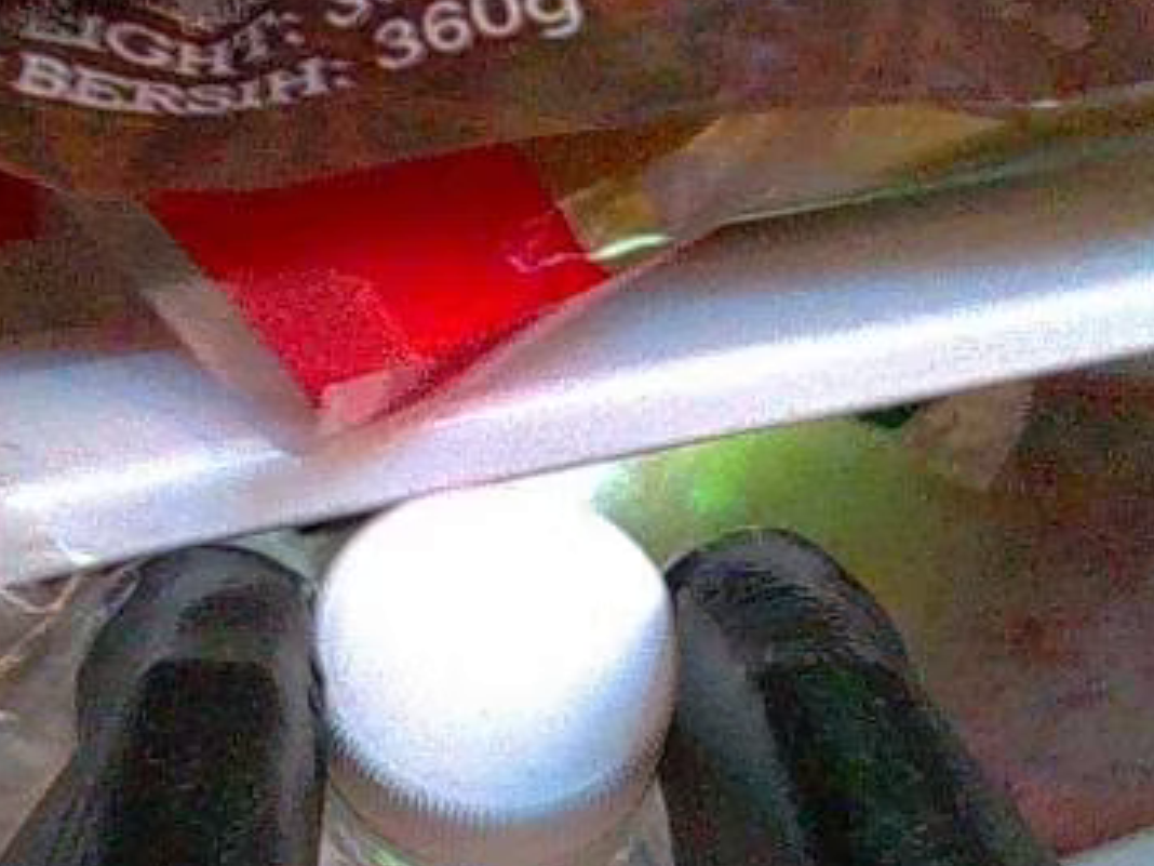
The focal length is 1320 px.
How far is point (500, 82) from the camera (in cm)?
10.8
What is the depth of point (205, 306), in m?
0.101
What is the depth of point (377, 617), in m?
0.099
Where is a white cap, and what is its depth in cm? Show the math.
Position in the image: (494, 624)
Endpoints: (325, 687), (672, 687)
Size in pixels = 672 − 325 = 347 px
True size ≈ 2.5 cm
Distance = focal length × true size ÷ size in pixels = 1320 × 2.5 ÷ 347 = 9.5 cm
